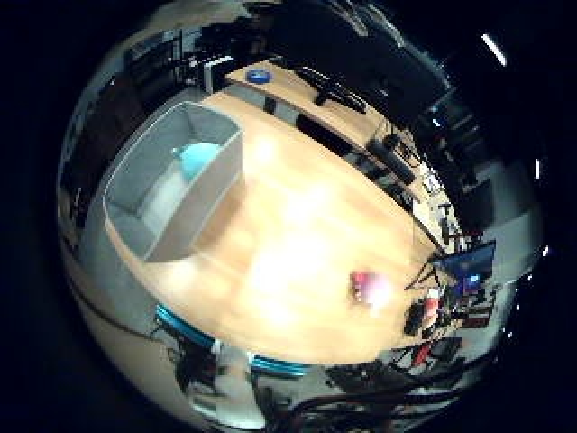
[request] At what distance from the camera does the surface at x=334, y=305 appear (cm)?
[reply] I'd estimate 34.9 centimeters.
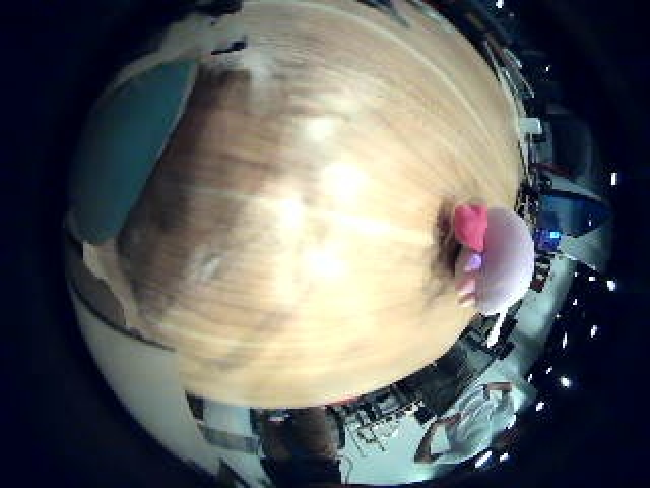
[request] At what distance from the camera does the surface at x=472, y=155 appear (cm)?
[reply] I'd estimate 12.0 centimeters.
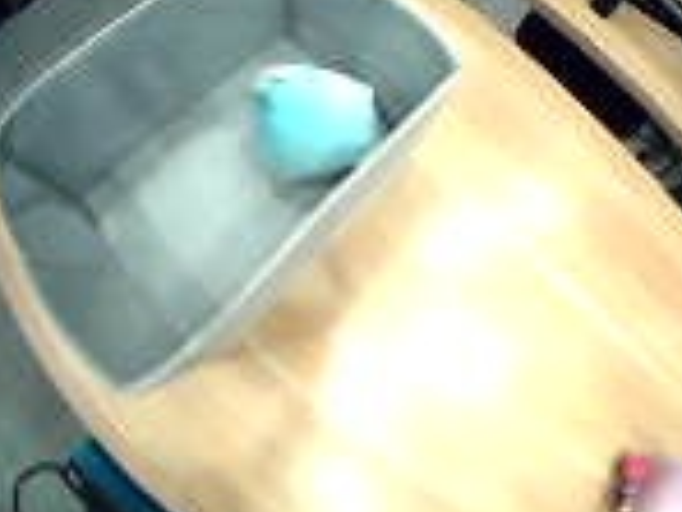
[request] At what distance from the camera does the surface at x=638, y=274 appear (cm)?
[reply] I'd estimate 38.9 centimeters.
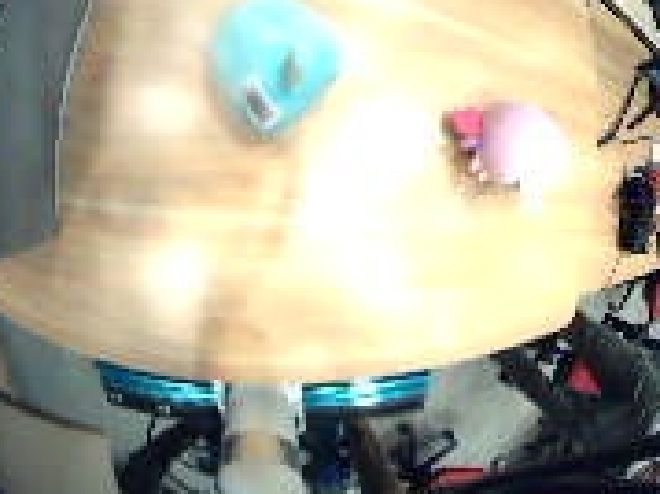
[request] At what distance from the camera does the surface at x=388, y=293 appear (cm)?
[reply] I'd estimate 34.3 centimeters.
